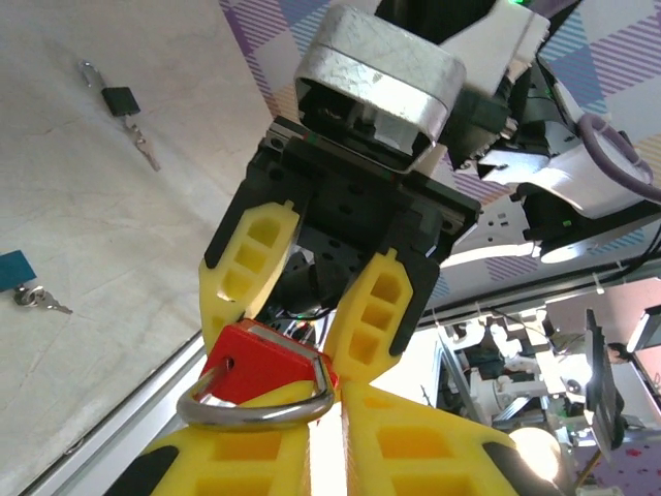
Moving forward 0.2 metres along where it's aimed, does the hand stay short of the black-tagged key located at (122, 101)? -> yes
Along the approach axis, how far is the blue-tagged key located at (21, 277) ahead of the jaws? Answer in metres. No need to be exact. -> The blue-tagged key located at (21, 277) is 0.19 metres ahead.
Looking down from my wrist, is the black-tagged key located at (122, 101) off to my left? -> yes
Does the end effector need a leftward or rightward shift to align with the blue-tagged key located at (21, 277)? -> Left, judging by the image.
